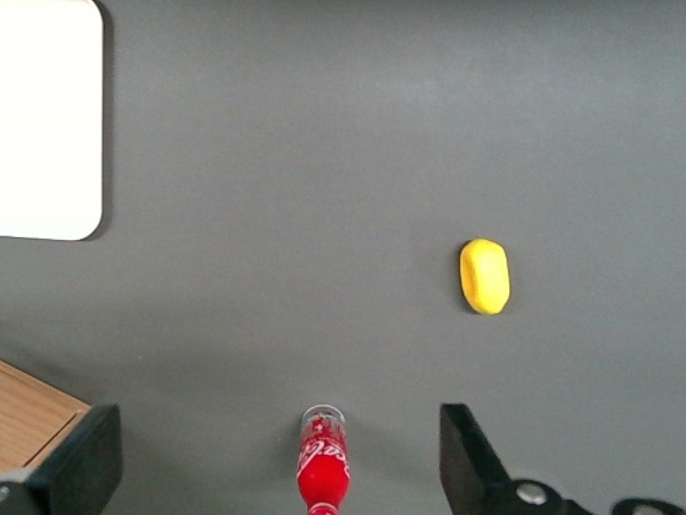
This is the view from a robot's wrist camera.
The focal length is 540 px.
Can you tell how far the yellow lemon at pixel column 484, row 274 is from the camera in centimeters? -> 57.5 cm
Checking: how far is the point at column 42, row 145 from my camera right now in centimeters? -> 55.3 cm
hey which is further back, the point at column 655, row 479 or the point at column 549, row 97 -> the point at column 655, row 479
